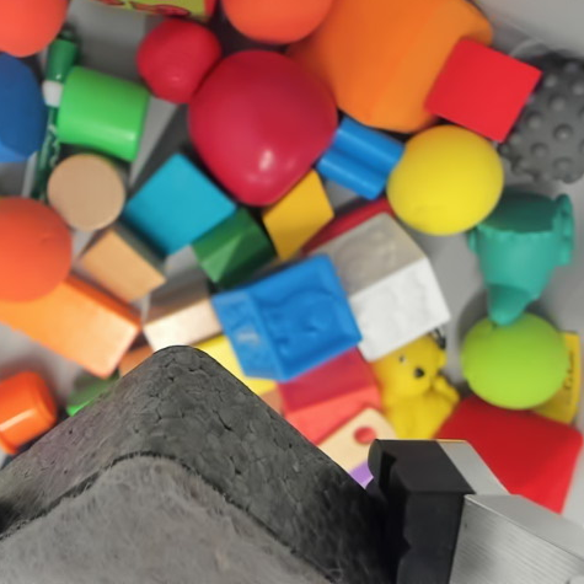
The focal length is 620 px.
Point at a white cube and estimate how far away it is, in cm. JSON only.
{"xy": [394, 283], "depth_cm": 34.8}
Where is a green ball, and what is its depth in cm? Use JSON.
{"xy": [513, 360], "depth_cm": 37.7}
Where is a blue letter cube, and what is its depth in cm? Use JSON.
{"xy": [288, 316], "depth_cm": 33.3}
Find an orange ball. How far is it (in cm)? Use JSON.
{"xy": [16, 247], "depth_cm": 33.1}
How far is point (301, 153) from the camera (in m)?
0.322
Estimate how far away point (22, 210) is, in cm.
33.8
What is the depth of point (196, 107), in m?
0.332
